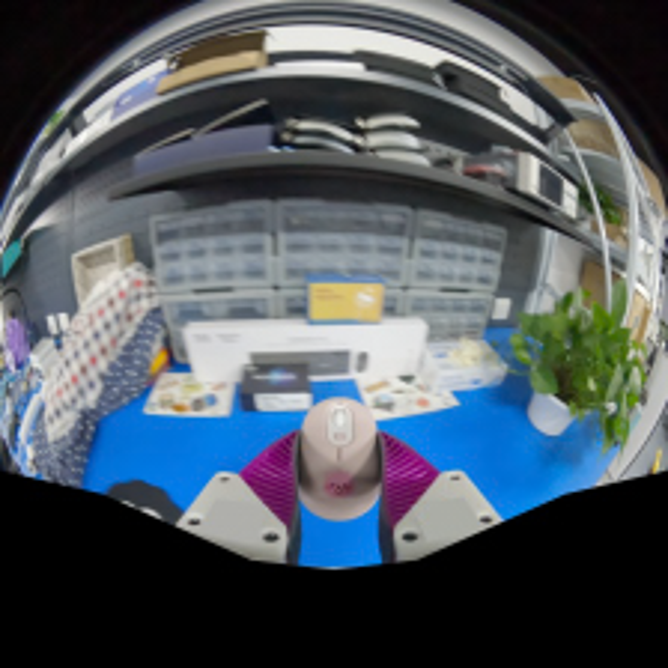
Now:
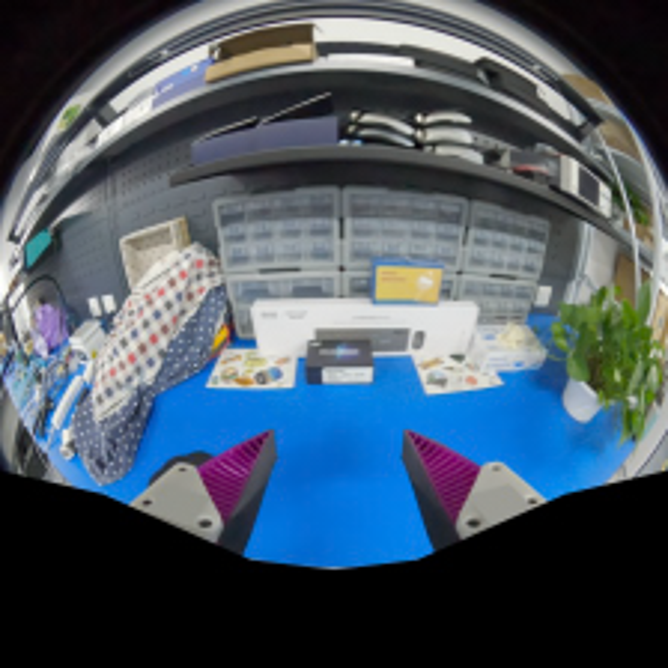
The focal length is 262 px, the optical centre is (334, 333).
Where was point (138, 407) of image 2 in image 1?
[83, 430]
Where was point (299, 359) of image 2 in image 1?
[235, 385]
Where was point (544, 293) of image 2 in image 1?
[502, 306]
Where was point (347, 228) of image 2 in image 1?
[280, 243]
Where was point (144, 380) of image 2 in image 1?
[87, 403]
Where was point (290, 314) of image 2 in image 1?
[224, 337]
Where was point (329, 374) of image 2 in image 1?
[264, 401]
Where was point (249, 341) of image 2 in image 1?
[186, 365]
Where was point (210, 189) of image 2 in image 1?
[154, 206]
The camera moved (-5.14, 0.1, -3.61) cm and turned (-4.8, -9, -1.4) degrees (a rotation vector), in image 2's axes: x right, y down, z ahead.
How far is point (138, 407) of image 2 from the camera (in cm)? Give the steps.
Same point in image 1: (83, 430)
Lens distortion: too large to triangulate
Depth by eye ≈ 45.0 cm
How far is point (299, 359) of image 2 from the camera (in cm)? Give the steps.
Same point in image 1: (235, 385)
Lens distortion: too large to triangulate
Depth by eye ≈ 63.8 cm
